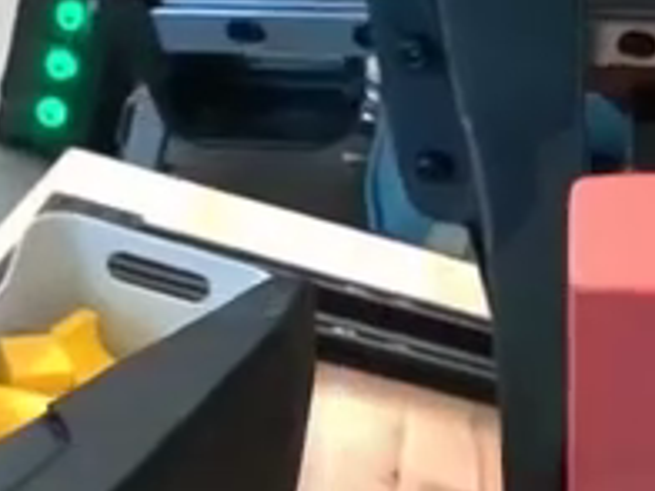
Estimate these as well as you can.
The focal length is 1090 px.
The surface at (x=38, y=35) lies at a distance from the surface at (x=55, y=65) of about 3.0 in.
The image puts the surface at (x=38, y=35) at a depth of 100.7 in.
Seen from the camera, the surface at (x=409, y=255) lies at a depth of 33.2 in.
